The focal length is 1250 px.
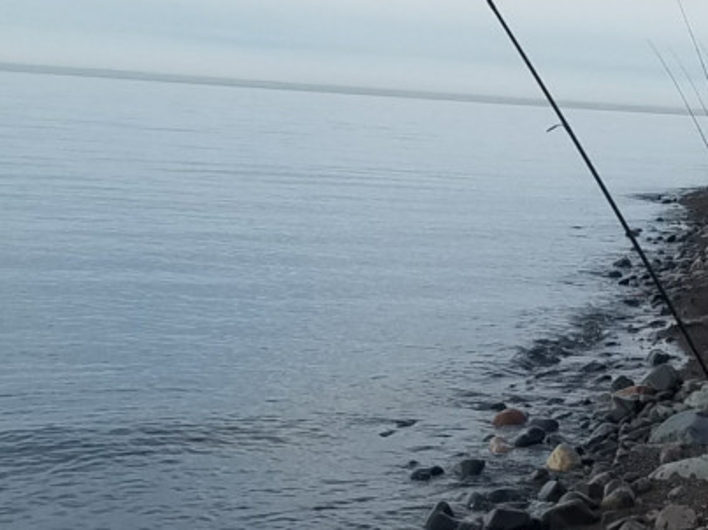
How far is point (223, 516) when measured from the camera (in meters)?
8.21

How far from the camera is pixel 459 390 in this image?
39.2 feet

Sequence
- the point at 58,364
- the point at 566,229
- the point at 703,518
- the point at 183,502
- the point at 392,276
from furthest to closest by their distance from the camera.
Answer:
the point at 566,229 → the point at 392,276 → the point at 58,364 → the point at 183,502 → the point at 703,518

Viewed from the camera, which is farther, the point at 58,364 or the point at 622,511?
the point at 58,364

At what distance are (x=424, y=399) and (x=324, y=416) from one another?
116 cm

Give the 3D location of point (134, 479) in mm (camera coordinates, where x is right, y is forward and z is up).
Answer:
(-1537, 9054, -1520)

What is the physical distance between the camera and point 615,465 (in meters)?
8.59

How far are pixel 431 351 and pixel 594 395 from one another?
286 centimetres

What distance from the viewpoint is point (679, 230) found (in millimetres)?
25678

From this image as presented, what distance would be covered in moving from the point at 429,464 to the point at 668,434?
180 cm

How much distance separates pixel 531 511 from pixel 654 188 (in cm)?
3452

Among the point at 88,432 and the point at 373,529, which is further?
the point at 88,432

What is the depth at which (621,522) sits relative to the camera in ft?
23.5

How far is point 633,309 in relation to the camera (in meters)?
16.7

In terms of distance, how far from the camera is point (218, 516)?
8.22m

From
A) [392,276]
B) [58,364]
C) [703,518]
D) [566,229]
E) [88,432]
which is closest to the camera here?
[703,518]

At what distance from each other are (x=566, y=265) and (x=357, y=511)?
14.5m

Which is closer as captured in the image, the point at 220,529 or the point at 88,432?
the point at 220,529

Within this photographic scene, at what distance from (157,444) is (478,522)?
3100mm

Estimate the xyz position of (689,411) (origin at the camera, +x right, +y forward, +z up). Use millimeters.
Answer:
(2477, 9077, -1087)

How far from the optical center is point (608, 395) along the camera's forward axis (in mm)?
11240

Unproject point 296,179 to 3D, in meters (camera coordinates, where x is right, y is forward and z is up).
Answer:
(-1.69, 37.69, 2.53)

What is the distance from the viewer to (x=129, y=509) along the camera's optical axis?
839cm
